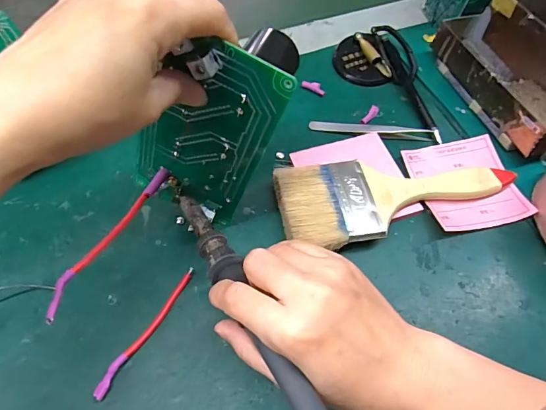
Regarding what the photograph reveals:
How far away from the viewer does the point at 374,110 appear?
373 millimetres

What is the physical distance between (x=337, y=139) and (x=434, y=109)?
10.5 centimetres

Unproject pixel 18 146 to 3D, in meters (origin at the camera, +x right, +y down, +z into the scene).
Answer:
(-0.088, -0.020, 0.134)

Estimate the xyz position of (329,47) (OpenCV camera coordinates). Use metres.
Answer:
(0.061, -0.170, 0.418)

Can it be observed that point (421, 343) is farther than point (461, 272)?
No

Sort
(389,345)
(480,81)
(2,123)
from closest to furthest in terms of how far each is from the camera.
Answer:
(2,123) < (389,345) < (480,81)

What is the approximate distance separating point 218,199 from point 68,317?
0.132 metres

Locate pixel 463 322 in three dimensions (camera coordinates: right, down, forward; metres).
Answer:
(0.136, 0.083, 0.275)

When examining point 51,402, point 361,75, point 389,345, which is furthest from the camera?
point 361,75

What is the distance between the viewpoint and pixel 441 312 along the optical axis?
0.913ft

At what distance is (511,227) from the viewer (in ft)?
1.034

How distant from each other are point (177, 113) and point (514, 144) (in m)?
0.291

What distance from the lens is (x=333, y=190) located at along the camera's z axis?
0.301 meters

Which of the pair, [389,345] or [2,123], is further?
[389,345]

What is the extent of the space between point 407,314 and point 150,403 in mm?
182

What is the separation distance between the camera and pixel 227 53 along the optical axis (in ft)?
0.615

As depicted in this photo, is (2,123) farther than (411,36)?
No

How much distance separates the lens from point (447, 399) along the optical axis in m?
0.175

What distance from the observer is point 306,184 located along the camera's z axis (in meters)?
0.302

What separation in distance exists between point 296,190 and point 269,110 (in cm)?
10.2

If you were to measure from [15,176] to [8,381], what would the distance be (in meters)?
0.177

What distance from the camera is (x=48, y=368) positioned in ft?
0.824

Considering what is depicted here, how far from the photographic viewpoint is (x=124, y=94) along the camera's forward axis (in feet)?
0.502
